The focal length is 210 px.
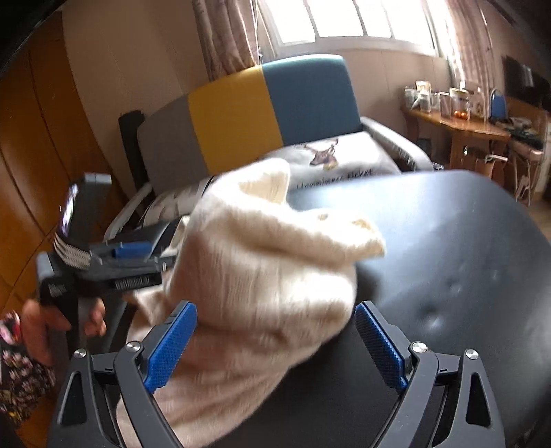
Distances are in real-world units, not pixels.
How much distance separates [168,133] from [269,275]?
1.052 metres

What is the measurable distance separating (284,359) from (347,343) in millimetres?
77

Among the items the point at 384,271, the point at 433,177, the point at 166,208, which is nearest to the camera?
the point at 384,271

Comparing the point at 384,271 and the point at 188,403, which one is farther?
the point at 384,271

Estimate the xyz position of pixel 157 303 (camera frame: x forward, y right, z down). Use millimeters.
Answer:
(255, -164, 86)

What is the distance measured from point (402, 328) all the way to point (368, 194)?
10.94 inches

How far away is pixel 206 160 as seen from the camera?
92.5cm

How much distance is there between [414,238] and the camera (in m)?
0.280

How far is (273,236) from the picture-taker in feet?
0.519

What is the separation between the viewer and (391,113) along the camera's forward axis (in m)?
0.924

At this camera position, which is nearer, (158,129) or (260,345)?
(260,345)

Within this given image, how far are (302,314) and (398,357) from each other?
98mm

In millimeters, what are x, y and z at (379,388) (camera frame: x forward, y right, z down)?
(156, 106, 149)

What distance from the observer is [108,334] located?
295 mm

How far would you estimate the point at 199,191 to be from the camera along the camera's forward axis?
81.9 centimetres

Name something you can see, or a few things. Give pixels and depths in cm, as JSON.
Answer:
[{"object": "black padded table", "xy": [447, 241], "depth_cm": 25.2}]

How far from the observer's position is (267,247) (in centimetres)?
16.1

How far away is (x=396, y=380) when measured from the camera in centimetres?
5.9
